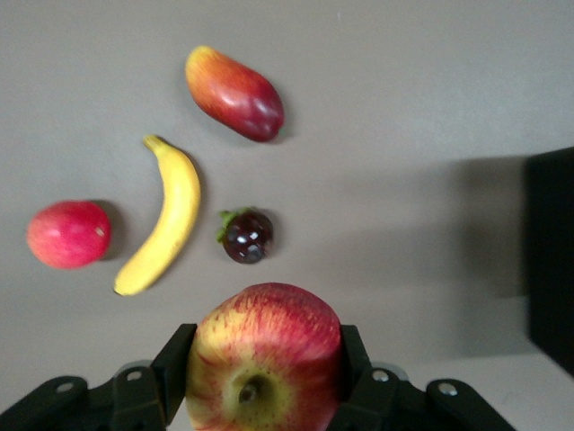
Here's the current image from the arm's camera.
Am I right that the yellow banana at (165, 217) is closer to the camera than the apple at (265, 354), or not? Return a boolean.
False
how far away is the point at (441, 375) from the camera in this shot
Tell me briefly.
17.8 in.
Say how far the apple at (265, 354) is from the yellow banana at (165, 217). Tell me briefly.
11.6 in
